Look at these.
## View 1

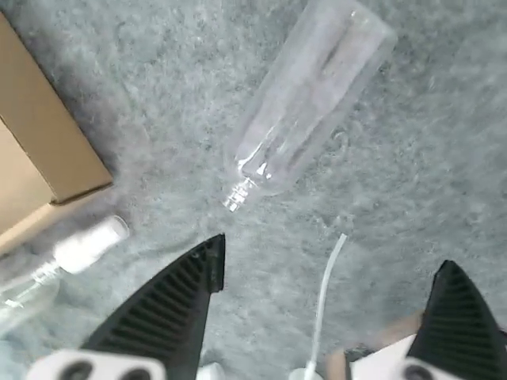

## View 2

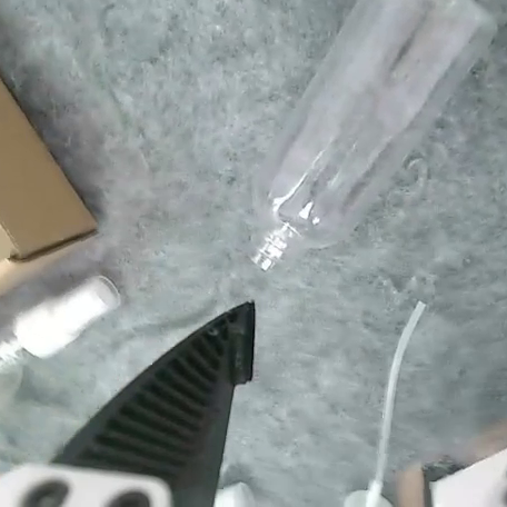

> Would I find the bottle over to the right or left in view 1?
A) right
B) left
A
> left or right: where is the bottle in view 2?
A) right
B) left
A
